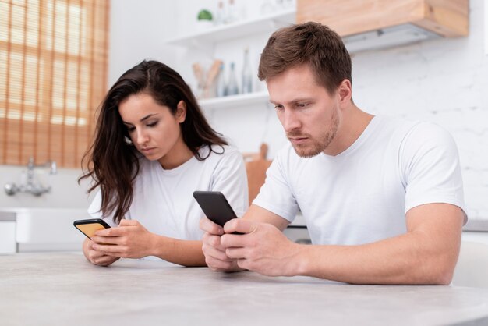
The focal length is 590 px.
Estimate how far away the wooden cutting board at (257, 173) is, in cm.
327.9
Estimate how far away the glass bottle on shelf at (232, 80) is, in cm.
384.0
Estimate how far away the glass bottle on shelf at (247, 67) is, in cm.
374.2
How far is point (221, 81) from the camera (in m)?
3.939
